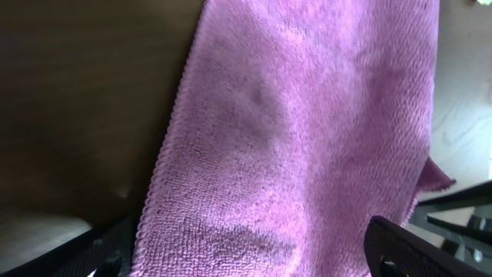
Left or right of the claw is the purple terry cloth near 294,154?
right
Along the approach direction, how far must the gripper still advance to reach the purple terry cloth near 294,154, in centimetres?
5.0 cm
